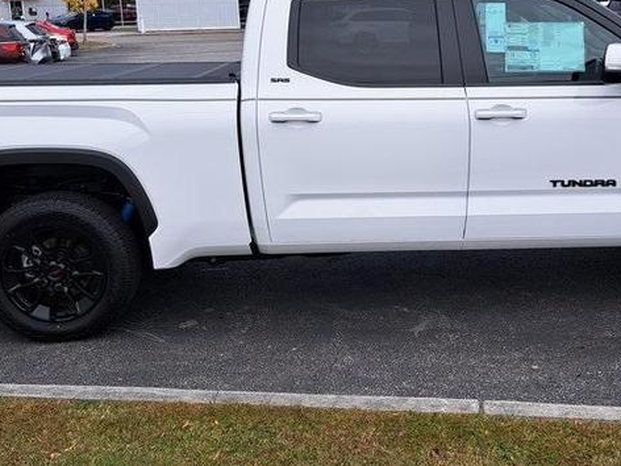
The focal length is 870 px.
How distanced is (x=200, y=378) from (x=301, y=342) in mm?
638

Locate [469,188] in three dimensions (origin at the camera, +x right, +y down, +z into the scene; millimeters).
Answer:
(835, -232, 4517)

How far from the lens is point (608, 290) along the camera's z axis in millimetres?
5364

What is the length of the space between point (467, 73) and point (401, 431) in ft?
6.19

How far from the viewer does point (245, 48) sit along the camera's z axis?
15.0 ft

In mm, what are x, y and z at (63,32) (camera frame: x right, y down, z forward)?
(-9145, -7485, 32600)

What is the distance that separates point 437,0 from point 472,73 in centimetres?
44

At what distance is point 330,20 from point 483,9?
818 mm

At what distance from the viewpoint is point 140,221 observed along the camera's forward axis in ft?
16.2

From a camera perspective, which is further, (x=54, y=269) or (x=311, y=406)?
(x=54, y=269)

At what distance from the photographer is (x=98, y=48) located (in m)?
37.5

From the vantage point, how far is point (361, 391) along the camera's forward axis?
13.7 ft

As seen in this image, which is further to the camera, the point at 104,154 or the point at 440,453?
the point at 104,154

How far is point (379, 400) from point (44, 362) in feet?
6.26

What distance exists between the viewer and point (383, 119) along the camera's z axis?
173 inches

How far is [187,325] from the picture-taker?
5.17 m

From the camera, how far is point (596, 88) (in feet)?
14.4

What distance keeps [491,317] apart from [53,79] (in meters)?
2.77

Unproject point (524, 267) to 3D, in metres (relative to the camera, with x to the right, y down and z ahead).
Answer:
(1.46, 0.24, 5.84)

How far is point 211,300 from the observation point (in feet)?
18.3

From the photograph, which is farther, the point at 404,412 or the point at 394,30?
the point at 394,30
